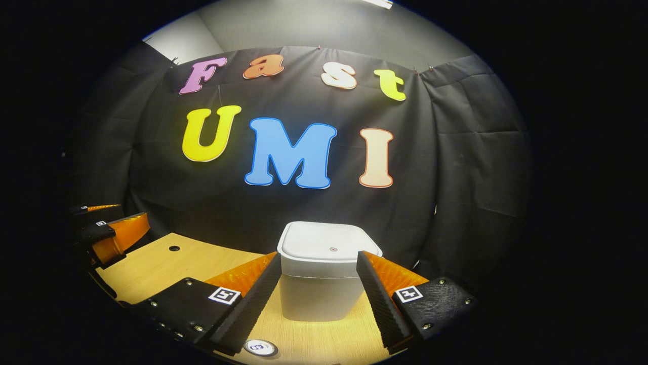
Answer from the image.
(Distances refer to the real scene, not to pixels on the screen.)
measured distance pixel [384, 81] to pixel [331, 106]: 0.42 meters
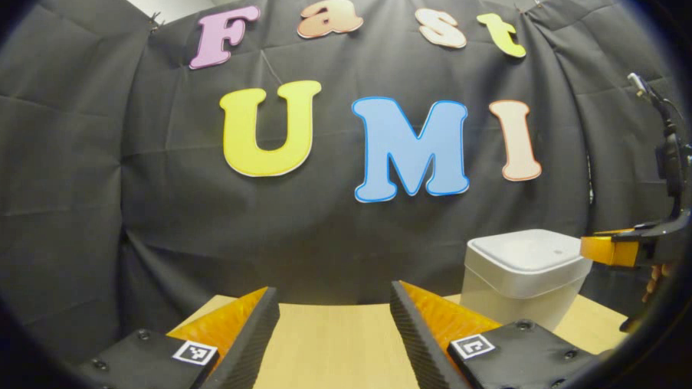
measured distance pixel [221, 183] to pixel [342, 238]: 0.39 meters
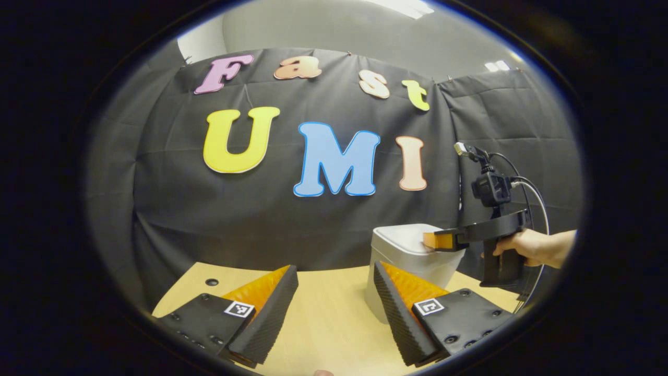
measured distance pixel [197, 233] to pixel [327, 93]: 0.95 meters
